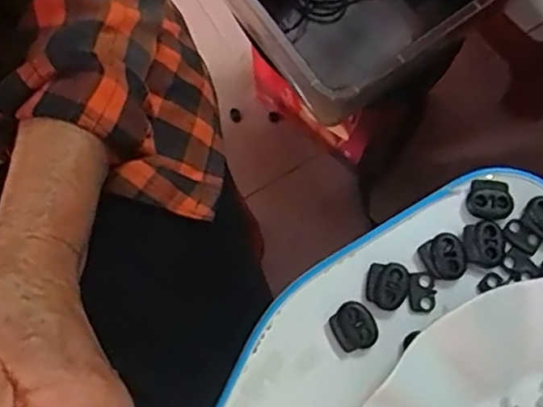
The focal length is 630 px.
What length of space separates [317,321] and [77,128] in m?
0.142

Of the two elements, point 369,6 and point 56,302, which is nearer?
point 56,302

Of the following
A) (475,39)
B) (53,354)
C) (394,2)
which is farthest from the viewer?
(475,39)

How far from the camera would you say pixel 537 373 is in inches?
10.83

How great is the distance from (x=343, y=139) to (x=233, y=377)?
0.626m

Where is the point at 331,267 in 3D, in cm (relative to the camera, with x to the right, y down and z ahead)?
(2.8, 3.0, 29.2)

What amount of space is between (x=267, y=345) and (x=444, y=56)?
18.67 inches

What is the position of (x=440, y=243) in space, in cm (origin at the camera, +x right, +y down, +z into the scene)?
(7.9, 1.9, 29.1)

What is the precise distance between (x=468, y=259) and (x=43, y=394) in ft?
0.611

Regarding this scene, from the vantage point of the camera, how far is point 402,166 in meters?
1.016

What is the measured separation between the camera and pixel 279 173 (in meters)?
1.029

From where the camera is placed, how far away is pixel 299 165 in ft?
3.327

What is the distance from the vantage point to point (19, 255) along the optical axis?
0.825ft

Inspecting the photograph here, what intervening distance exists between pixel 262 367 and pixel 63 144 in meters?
0.135

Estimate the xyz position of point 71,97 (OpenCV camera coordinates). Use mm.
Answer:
(-94, -50, 298)

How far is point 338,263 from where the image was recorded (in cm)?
29.3

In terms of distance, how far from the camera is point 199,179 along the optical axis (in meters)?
0.426

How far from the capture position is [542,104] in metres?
0.965

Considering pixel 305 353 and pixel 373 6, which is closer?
pixel 305 353

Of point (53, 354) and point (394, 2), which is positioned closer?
point (53, 354)

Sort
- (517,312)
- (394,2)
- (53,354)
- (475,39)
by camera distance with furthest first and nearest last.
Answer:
(475,39) > (394,2) > (517,312) > (53,354)

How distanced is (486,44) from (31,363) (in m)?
0.892

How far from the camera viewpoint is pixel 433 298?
0.944 feet
